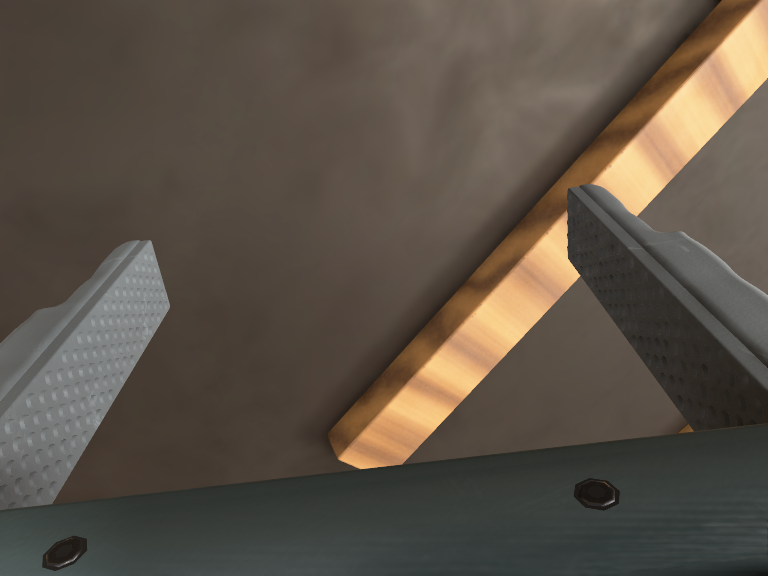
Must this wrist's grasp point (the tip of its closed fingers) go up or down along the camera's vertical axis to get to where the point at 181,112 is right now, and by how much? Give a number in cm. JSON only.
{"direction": "up", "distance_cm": 7.0}

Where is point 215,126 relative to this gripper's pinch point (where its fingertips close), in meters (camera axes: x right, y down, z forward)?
(-0.074, -0.065, 0.109)

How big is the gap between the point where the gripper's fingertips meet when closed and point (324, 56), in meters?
0.151

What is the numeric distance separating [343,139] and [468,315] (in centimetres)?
13.7

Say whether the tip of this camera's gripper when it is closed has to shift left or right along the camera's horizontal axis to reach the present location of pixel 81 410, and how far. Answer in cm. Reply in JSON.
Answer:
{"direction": "left", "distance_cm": 6.2}

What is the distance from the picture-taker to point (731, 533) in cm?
6.4

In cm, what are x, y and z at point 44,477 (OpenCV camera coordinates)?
(-6.8, 3.8, 13.1)

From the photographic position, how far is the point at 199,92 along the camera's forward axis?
0.306 meters

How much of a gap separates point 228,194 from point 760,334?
0.890 ft

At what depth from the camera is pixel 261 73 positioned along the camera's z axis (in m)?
0.312

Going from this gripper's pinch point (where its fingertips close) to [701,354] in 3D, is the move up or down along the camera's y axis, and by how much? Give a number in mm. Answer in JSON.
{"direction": "down", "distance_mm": 25}

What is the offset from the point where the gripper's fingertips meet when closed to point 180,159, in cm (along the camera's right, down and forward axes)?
(-9.2, -5.0, 11.0)

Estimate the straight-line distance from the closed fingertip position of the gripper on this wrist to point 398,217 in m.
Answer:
0.178

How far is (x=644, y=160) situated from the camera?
0.397 m

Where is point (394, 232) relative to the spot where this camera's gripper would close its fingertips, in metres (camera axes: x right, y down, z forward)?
(0.013, -0.020, 0.179)

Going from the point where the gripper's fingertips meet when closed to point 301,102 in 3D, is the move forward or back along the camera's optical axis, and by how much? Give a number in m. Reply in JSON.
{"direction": "forward", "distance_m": 0.119}

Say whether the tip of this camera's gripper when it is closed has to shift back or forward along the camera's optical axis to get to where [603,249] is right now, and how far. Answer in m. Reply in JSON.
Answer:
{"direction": "back", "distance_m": 0.037}

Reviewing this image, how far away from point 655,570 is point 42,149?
30.5 centimetres

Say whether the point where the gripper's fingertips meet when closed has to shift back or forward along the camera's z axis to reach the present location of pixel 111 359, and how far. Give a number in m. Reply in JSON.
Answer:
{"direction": "back", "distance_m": 0.040}

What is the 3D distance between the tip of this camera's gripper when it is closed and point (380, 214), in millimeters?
172
